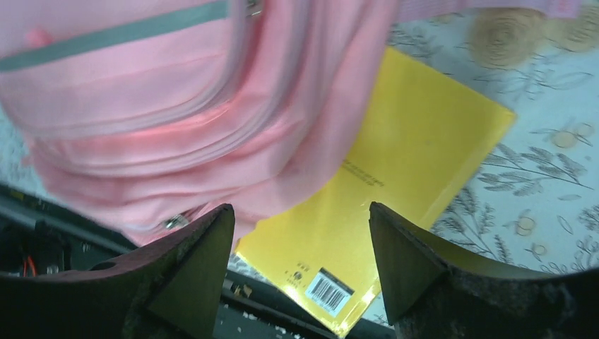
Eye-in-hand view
Query: What lateral correction lines the TCP up with the yellow book at [395, 183] (cm)?
Result: 7 centimetres to the right
Query: Which way is the bag at [176, 106], left or right of the gripper jaws?
Result: Left
